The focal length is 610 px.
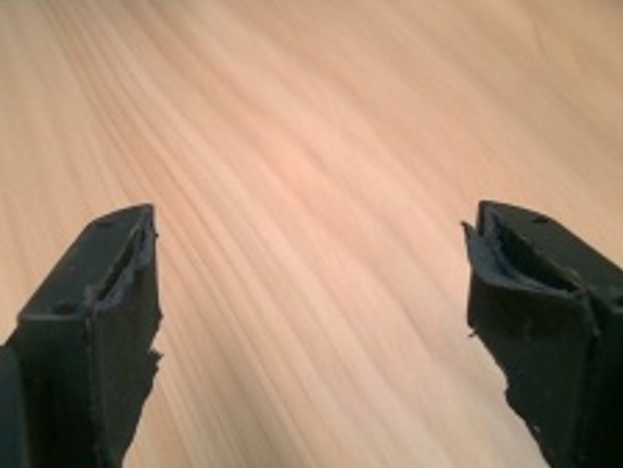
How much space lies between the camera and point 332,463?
15.0 centimetres

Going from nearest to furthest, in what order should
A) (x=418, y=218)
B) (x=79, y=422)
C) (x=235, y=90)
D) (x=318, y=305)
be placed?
(x=79, y=422)
(x=318, y=305)
(x=418, y=218)
(x=235, y=90)

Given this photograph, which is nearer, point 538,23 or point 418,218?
point 418,218

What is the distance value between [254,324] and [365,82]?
0.105 meters

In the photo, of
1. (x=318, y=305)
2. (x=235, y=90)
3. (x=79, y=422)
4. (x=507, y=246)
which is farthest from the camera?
(x=235, y=90)

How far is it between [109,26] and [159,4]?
2.3 centimetres

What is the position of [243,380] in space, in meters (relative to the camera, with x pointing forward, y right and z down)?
(0.158, -0.018, 0.038)

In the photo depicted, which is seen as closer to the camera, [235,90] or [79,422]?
[79,422]

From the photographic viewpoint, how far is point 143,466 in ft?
0.472

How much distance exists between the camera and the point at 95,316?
0.069 metres

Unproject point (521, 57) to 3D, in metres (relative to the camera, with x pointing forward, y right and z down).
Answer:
(0.242, 0.083, -0.070)

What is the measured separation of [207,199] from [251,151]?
2.4 cm

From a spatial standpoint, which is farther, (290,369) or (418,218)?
(418,218)

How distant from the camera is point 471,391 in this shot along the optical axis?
16.4cm

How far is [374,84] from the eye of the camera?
22.3 cm

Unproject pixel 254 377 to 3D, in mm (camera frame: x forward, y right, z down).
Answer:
(159, -15, 37)

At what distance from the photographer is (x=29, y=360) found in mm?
68

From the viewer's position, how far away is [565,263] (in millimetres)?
83

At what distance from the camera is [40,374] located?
0.224ft

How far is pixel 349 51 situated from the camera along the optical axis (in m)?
0.232

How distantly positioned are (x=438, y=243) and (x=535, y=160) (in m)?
0.053

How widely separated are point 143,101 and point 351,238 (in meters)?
0.087

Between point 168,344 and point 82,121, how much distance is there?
0.086 metres
